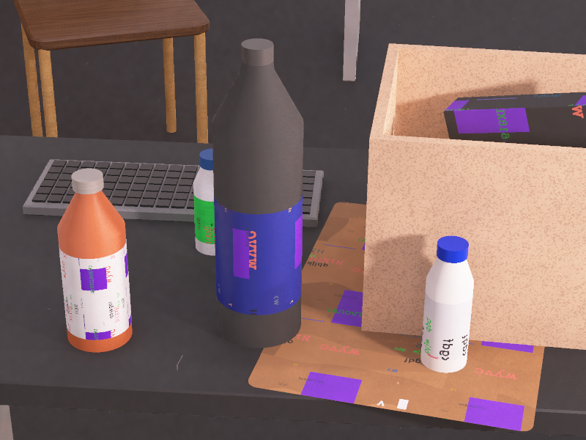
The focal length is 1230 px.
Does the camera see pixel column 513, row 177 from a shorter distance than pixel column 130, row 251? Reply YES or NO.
YES
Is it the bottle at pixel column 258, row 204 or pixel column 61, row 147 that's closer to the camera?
bottle at pixel column 258, row 204
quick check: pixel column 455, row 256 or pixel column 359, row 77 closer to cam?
pixel column 455, row 256
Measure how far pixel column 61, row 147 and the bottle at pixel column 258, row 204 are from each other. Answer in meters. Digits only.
0.57
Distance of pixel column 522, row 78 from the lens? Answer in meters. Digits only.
1.39
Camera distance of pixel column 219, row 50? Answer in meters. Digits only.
4.11
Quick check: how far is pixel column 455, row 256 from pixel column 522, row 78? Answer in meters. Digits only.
0.31
